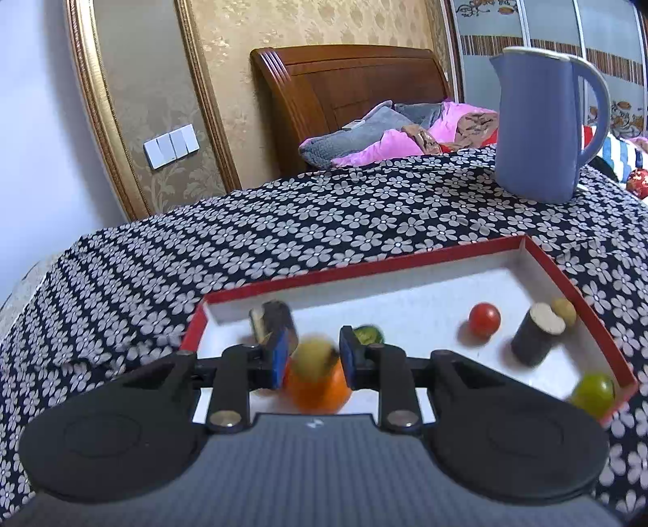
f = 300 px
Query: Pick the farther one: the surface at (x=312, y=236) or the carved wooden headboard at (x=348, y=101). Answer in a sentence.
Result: Measured from the camera, the farther of the surface at (x=312, y=236) and the carved wooden headboard at (x=348, y=101) is the carved wooden headboard at (x=348, y=101).
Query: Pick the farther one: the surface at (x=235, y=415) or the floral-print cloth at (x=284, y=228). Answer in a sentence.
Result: Measured from the camera, the farther of the surface at (x=235, y=415) and the floral-print cloth at (x=284, y=228) is the floral-print cloth at (x=284, y=228).
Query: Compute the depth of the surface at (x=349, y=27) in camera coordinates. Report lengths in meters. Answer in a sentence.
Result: The surface at (x=349, y=27) appears at a camera distance of 1.280 m.
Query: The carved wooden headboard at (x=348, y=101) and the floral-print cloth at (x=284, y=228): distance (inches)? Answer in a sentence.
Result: The distance separating the carved wooden headboard at (x=348, y=101) and the floral-print cloth at (x=284, y=228) is roughly 43.6 in.
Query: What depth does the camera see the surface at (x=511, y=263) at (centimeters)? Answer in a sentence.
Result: The surface at (x=511, y=263) appears at a camera distance of 25.5 cm.
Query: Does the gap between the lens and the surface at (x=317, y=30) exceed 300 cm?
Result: no
